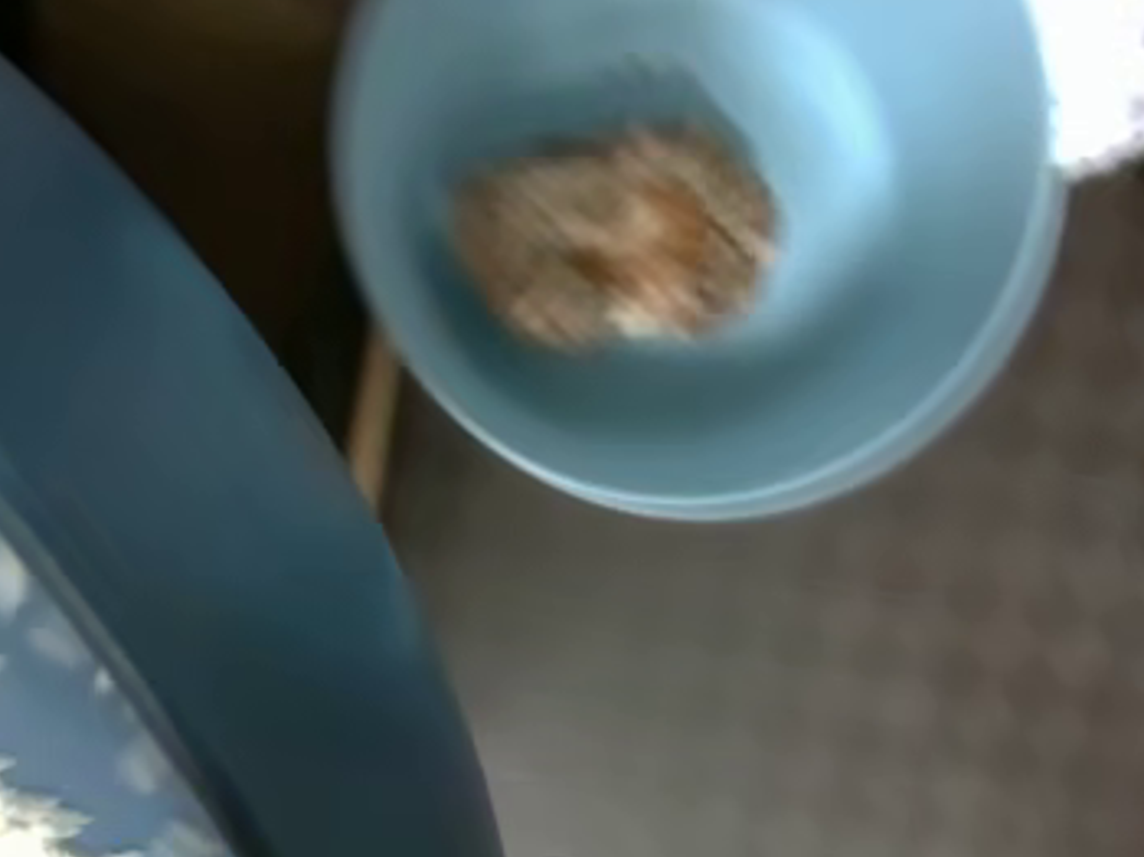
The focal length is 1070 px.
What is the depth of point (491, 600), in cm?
23.2
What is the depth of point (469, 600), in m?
0.231
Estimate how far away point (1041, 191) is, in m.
0.178
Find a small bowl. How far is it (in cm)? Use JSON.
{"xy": [848, 57], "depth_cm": 20.6}
